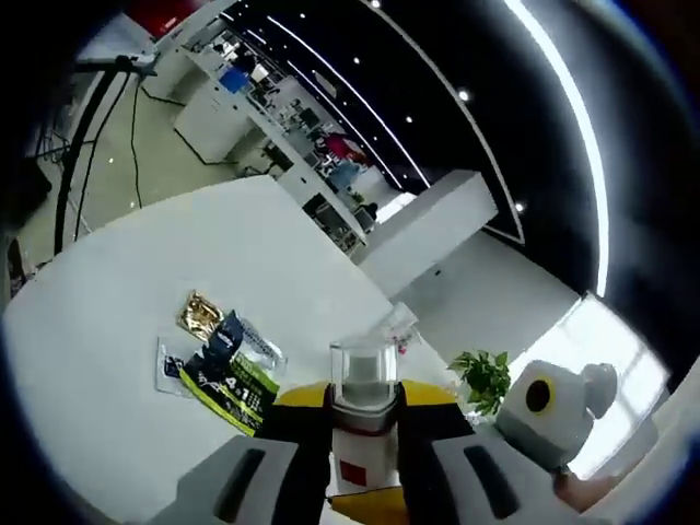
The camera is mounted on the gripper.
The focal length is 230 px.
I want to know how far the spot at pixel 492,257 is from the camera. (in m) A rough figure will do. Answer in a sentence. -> It's 3.2 m away.
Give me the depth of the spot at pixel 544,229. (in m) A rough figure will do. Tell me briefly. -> About 2.3 m.
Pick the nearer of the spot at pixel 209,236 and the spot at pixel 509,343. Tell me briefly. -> Should be the spot at pixel 209,236.
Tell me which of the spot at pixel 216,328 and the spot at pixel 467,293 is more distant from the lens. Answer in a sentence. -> The spot at pixel 467,293 is further away.
